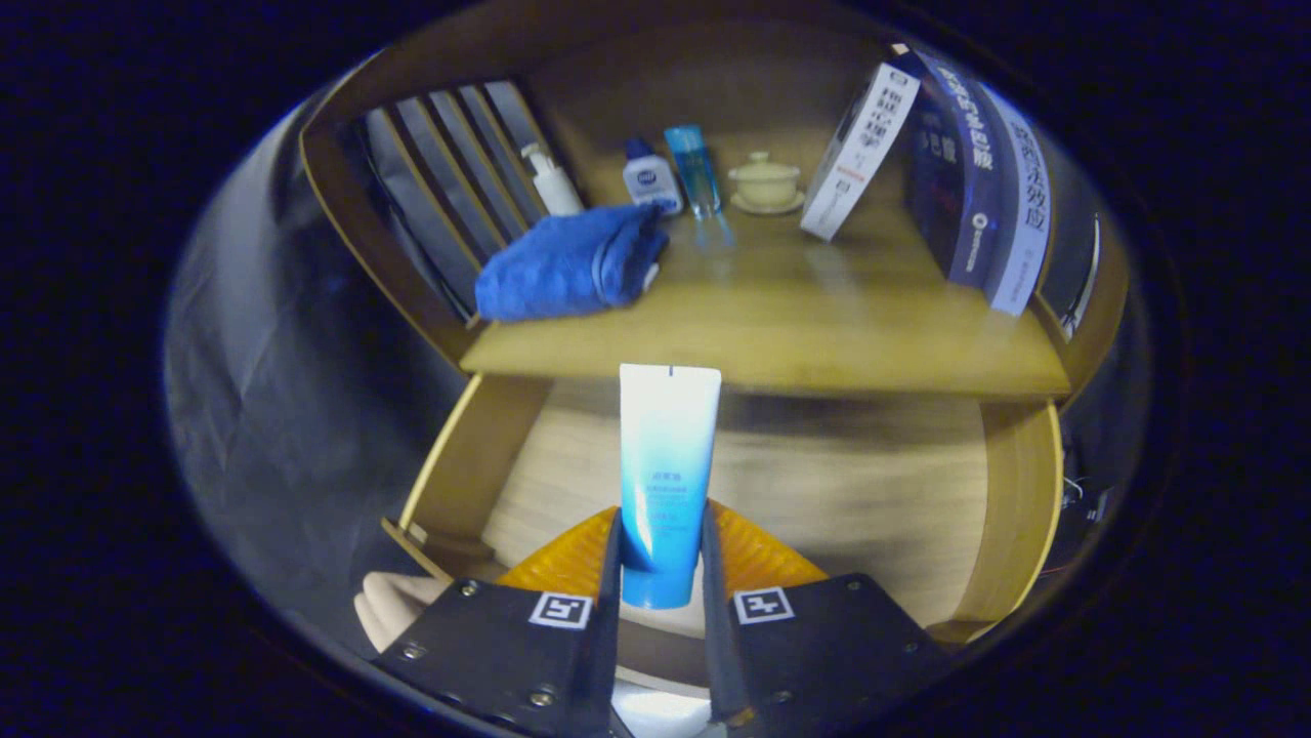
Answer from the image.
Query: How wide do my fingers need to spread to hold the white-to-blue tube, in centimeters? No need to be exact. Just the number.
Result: 3
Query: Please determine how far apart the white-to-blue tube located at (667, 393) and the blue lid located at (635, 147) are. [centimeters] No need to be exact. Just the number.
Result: 36
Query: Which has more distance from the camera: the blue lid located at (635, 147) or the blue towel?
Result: blue lid
